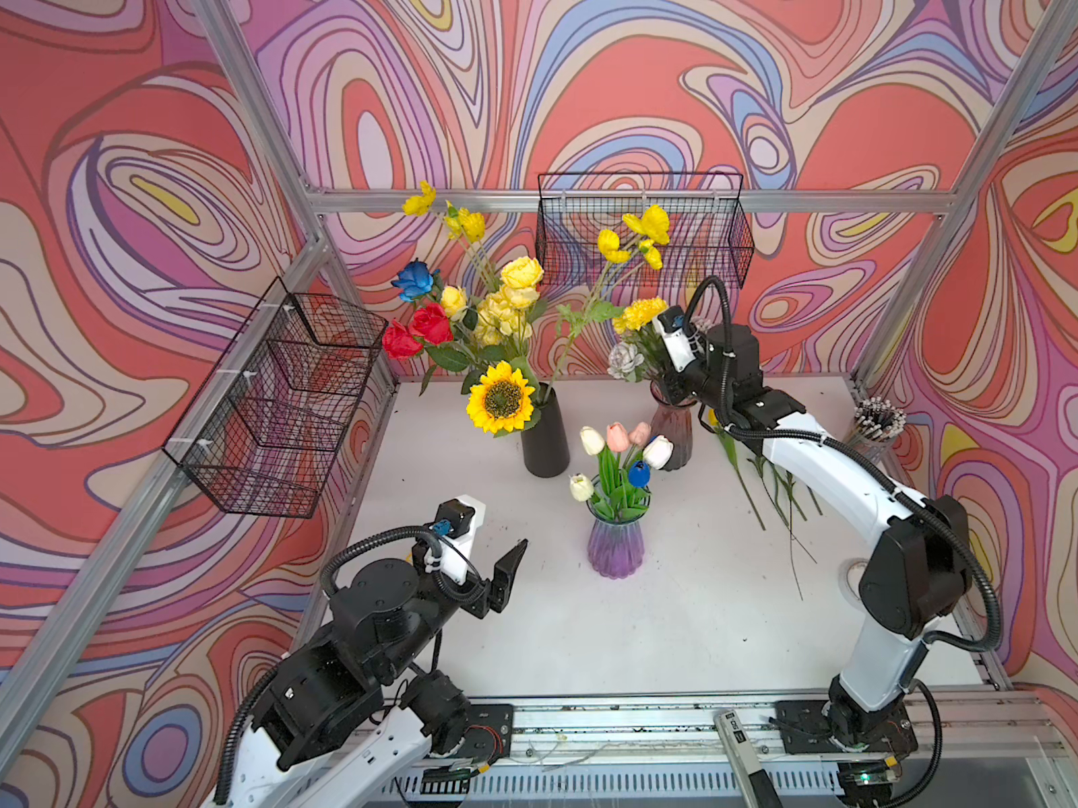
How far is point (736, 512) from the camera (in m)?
0.990
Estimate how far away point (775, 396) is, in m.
0.640
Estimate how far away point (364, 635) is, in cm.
42.9
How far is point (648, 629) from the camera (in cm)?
85.2
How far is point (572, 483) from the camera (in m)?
0.702
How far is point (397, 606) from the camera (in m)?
0.431
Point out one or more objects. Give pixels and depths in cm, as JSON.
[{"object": "purple glass tulip vase", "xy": [614, 552], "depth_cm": 96.5}, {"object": "sunflower", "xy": [499, 403], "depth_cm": 66.7}, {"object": "tulip bunch", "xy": [625, 458], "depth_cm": 77.8}, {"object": "blue tulip", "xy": [641, 472], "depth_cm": 67.6}, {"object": "black vase", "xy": [546, 443], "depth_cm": 98.6}, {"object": "mixed rose bouquet", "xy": [455, 332], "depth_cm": 70.8}]
